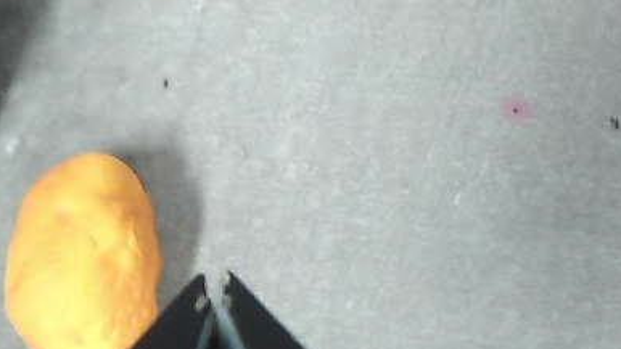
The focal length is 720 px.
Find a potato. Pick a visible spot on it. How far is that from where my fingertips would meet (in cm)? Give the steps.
Where the fingertips would meet: at (214, 292), depth: about 13.4 cm
Potato: at (86, 266), depth: about 28.2 cm
Ahead = object depth - fingertip depth = 28.2 - 13.4 = 14.8 cm
Right of the fingertips: about -5.0 cm
Down from the fingertips: about 1.9 cm
Distance = sqrt(ahead^2 + right^2 + down^2) = sqrt(14.8^2 + (-5.0)^2 + 1.9^2) = 15.7 cm
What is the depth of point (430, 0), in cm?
32.8
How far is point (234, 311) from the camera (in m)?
0.112
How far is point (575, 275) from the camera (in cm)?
28.3
